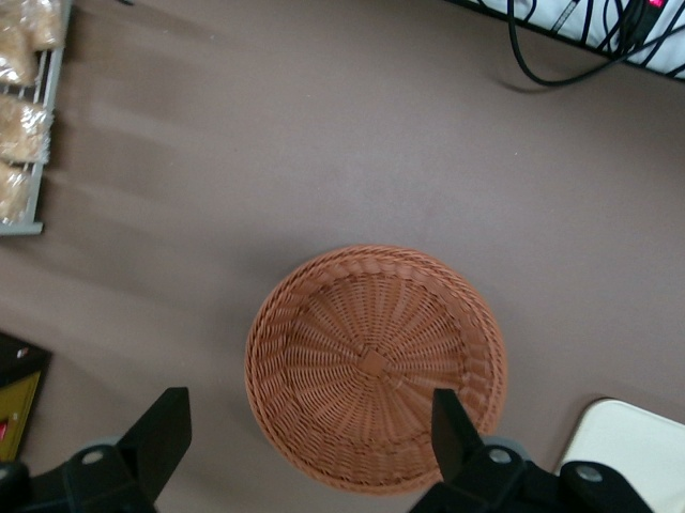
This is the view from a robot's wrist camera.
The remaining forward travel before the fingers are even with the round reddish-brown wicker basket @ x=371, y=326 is 33.2 cm.
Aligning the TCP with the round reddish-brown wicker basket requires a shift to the right.
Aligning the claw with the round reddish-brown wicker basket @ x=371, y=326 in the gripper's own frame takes 4.6 cm to the right and 8.2 cm down.
